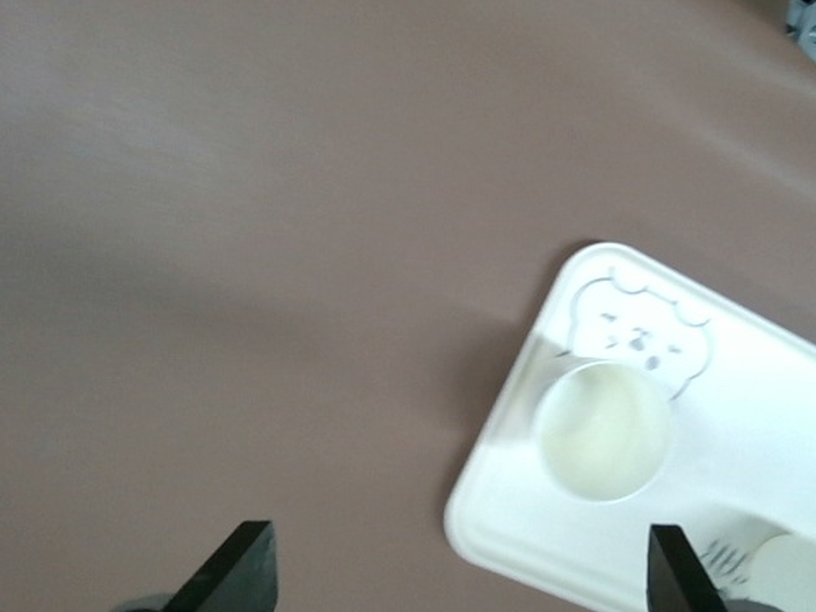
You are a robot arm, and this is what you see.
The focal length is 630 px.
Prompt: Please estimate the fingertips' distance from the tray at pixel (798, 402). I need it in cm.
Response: 34.4

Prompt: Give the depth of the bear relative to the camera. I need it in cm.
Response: 40.8

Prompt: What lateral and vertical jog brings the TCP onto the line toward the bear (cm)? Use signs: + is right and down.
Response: +10.0, -3.0

